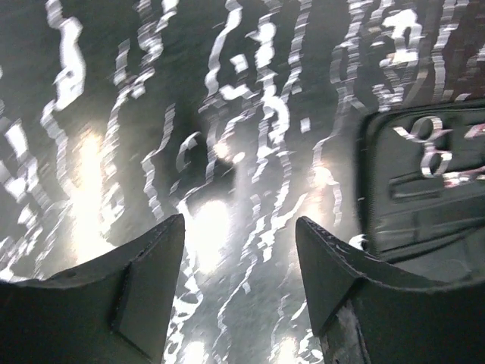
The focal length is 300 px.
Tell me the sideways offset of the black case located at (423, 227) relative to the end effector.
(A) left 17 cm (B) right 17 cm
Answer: B
